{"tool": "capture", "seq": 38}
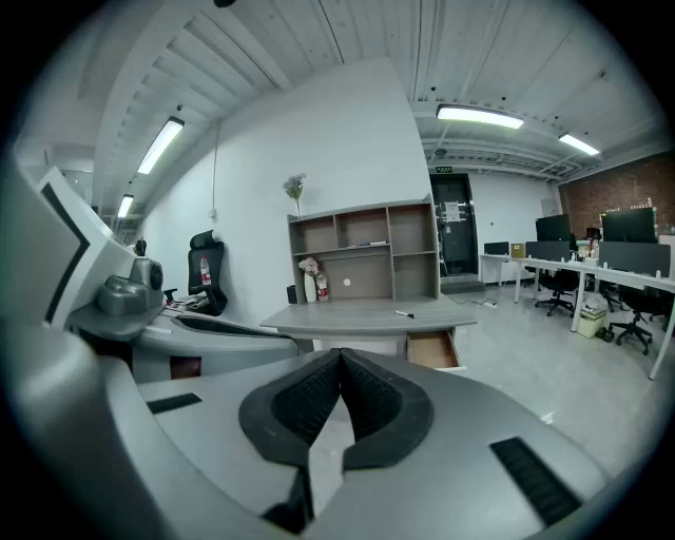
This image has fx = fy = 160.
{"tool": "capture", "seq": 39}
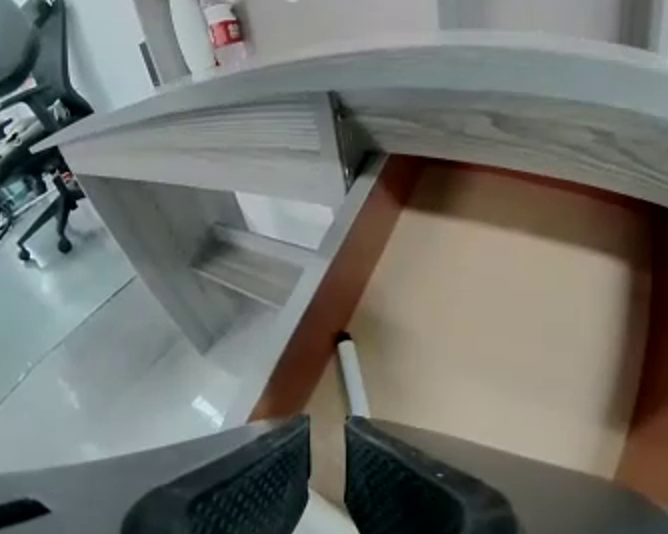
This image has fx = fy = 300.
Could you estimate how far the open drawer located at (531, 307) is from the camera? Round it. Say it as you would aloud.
Fifteen centimetres
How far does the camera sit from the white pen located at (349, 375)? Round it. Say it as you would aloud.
Sixteen centimetres
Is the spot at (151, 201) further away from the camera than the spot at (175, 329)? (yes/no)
No
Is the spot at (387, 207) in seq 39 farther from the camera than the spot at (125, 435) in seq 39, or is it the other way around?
The spot at (125, 435) in seq 39
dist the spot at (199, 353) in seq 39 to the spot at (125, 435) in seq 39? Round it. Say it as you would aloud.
Thirty-three centimetres
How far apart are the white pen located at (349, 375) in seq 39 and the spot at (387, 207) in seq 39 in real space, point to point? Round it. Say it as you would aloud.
Ten centimetres
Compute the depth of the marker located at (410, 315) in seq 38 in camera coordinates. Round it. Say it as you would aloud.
Sixty-six centimetres
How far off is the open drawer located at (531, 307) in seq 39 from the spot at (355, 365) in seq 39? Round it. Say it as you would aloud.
Eleven centimetres
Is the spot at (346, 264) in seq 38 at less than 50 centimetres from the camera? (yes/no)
No
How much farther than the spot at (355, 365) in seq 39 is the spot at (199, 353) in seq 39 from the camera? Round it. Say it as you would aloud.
Seventy-three centimetres
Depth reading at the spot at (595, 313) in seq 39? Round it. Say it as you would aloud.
Fourteen centimetres
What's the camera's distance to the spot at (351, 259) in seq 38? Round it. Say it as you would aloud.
One hundred four centimetres
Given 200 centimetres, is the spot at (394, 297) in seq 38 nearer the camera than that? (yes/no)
Yes
